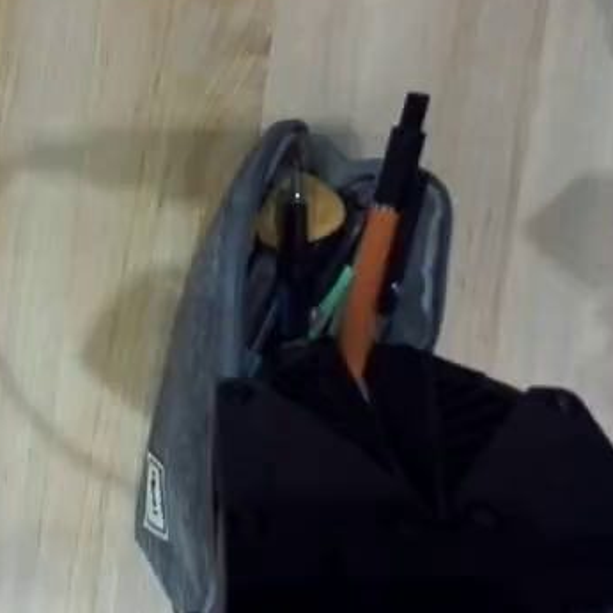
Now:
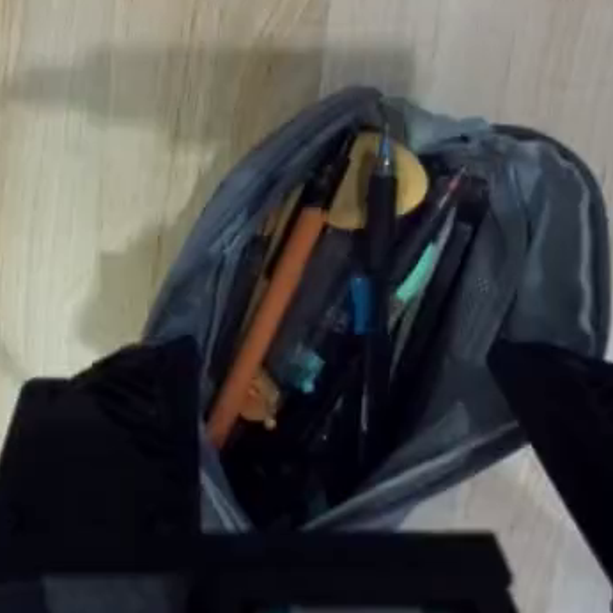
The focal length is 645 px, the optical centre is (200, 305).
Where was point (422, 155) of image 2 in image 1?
[340, 191]
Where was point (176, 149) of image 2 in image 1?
[140, 186]
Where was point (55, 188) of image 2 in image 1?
[38, 216]
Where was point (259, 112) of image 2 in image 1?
[210, 157]
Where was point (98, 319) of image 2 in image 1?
[70, 328]
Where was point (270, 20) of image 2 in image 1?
[219, 84]
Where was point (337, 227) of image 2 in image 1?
[270, 249]
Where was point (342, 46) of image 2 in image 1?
[277, 106]
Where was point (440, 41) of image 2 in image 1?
[356, 104]
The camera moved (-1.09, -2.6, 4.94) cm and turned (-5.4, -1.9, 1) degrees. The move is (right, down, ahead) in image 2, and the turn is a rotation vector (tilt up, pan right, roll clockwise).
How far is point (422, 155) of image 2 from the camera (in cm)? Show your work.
Same point in image 1: (340, 191)
Lens distortion: small
Corrected for the turn = (340, 191) rotated by (5.4, 1.9, -1) degrees = (363, 123)
Parallax in x = 363 - 422 = -59 px
Pixels from centre = 363 - 200 = 163 px
Depth = (focal length * move right - pixels from centre * move ahead) / parallax = (645 * (-1.09) - 163 * 4.94) / (-59) = (-703.05 - 805.22) / (-59) = -1508.27 / (-59) = 25.6 cm
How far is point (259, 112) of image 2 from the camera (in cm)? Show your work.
Same point in image 1: (210, 157)
Lens distortion: small
Corrected for the turn = (210, 157) rotated by (5.4, 1.9, -1) degrees = (229, 91)
Parallax in x = 229 - 259 = -30 px
Pixels from centre = 229 - 200 = 29 px
Depth = (focal length * move right - pixels from centre * move ahead) / parallax = (645 * (-1.09) - 29 * 4.94) / (-30) = (-703.05 - 143.26) / (-30) = -846.31 / (-30) = 28.2 cm
